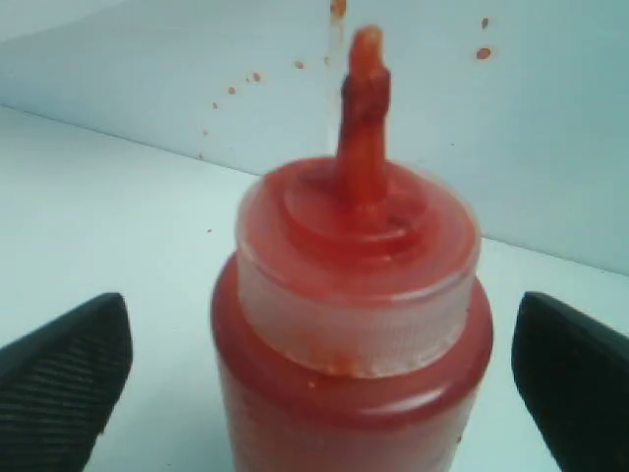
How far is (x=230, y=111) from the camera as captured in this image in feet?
1.395

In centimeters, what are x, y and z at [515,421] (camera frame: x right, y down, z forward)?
(10.8, 10.9, 26.1)

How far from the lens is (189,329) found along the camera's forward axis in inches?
11.83

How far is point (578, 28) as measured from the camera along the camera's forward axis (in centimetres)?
28.7

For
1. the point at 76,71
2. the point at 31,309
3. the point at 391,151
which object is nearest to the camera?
the point at 31,309

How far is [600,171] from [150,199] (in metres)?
0.339

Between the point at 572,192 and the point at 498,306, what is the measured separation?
99 millimetres

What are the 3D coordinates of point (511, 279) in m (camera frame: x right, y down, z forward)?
(0.141, 0.045, 0.348)

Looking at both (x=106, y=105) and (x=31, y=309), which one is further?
(x=106, y=105)

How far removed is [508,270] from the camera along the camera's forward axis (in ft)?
1.162

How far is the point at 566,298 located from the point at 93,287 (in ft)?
1.048

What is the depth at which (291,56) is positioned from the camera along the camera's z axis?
371 mm

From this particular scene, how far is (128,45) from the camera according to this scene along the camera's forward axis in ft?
1.389

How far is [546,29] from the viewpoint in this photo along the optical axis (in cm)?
29.4

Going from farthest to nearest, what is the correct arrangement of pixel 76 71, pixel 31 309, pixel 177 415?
pixel 76 71 > pixel 31 309 > pixel 177 415

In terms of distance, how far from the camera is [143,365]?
279 millimetres

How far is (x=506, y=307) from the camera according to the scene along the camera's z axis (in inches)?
12.84

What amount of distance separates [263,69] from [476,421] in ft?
0.948

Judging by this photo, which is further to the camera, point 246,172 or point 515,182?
point 246,172

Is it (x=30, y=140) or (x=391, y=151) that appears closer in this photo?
(x=391, y=151)

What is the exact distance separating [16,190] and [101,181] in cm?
6.6

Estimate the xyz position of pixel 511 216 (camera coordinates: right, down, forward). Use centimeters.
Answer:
(15.3, 0.0, 37.7)

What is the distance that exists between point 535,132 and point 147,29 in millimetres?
313
